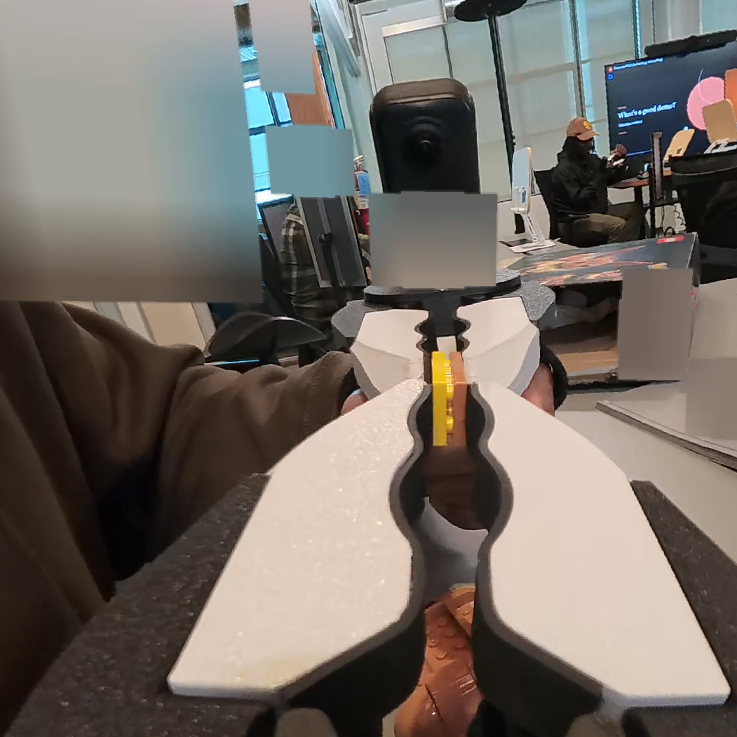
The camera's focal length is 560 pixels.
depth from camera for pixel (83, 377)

0.359m

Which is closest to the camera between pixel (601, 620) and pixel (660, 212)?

pixel (601, 620)

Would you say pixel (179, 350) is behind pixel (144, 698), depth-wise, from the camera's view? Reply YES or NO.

YES

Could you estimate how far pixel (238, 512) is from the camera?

0.089m

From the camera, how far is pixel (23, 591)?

0.270m

